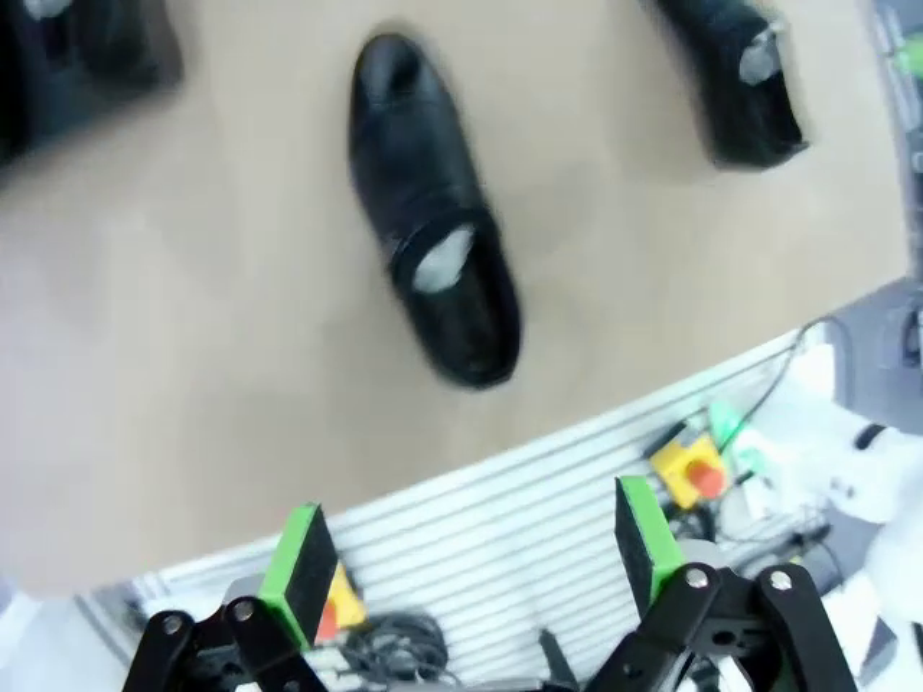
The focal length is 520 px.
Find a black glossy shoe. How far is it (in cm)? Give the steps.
Position in the image: (414, 176)
Edge pixels: (375, 231), (482, 194)
Apparent span = √((482 - 375)² + (231 - 194)²) = 113 px
True span ≈ 8.0 cm
Depth = focal length · true span / apparent span = 520 · 8.0 / 113 = 36.8 cm
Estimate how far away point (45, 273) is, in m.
0.35
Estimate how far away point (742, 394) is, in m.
0.64
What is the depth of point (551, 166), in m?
0.41
